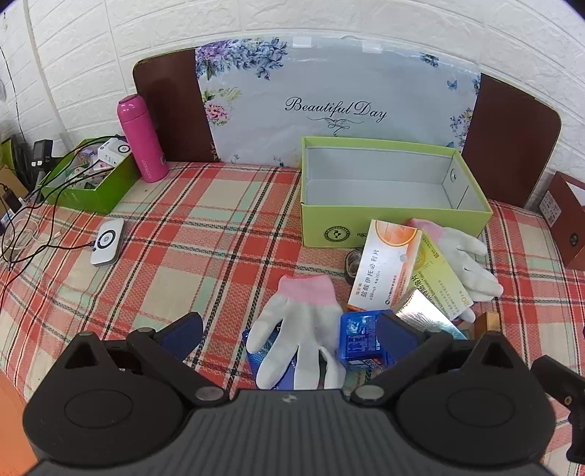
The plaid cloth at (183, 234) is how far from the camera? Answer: Roughly 16 inches.
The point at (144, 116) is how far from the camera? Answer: Roughly 17 inches.
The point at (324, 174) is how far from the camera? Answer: Roughly 18 inches.
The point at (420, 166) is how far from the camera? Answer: Roughly 17 inches.
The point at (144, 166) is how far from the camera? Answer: Roughly 19 inches.
